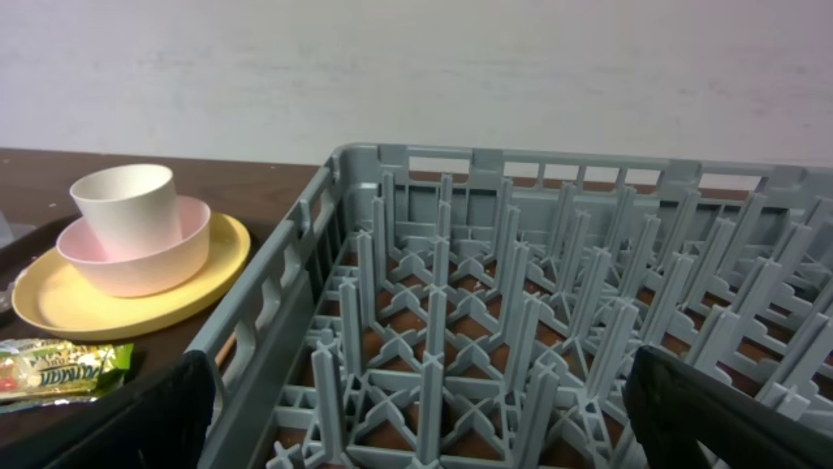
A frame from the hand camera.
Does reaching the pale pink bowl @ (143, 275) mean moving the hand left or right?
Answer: Hmm, left.
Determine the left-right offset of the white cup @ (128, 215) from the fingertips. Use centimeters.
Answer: For the white cup @ (128, 215): 22.6 centimeters to the left.
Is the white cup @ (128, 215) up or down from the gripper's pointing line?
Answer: For pointing at the white cup @ (128, 215), the required vertical shift in gripper coordinates is down.
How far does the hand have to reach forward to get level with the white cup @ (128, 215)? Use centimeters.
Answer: About 23.3 centimeters, forward only.
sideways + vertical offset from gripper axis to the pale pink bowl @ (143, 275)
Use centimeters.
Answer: In the gripper frame, pointing the fingers straight at the pale pink bowl @ (143, 275) calls for a shift of 22.0 centimeters to the left and 10.2 centimeters down.
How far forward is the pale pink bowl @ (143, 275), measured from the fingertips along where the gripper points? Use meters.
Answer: 0.222 meters more.
